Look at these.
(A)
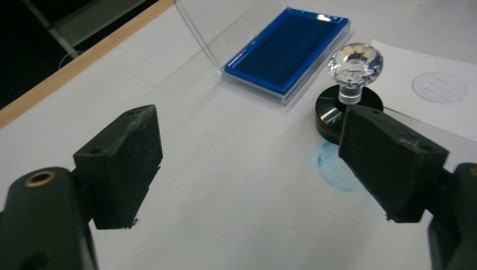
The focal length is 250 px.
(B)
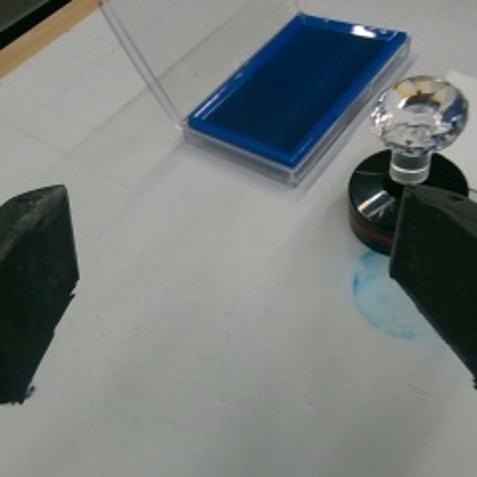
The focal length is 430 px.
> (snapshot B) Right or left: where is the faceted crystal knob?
right
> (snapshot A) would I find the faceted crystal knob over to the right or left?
right
